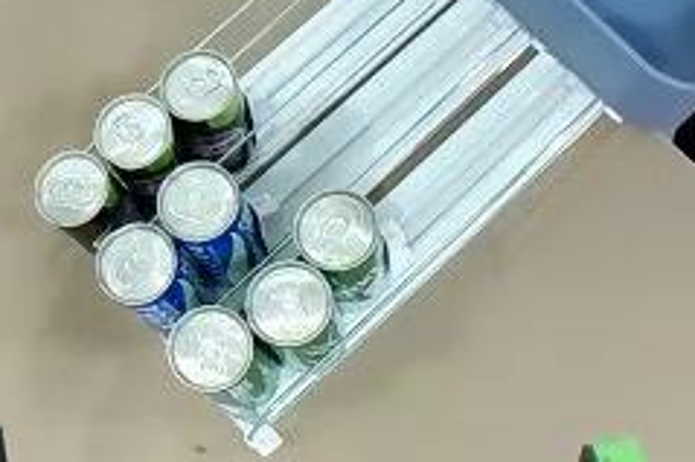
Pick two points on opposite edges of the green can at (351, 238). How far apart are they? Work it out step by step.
Actual size ≈ 4.7 cm
Endpoints: (317, 269), (376, 217)
Apparent size = sqrt((376 - 317)^2 + (269 - 217)^2) = 79 px
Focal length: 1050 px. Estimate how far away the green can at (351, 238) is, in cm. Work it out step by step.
Depth = focal length * actual size / apparent size = 1050 * 4.7 / 79 = 62.5 cm
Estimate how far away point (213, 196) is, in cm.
64.1
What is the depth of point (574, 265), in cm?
73.9
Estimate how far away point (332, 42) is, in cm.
81.3
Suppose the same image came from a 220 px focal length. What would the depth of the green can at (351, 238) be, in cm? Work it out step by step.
Depth = focal length * actual size / apparent size = 220 * 4.7 / 79 = 13.1 cm
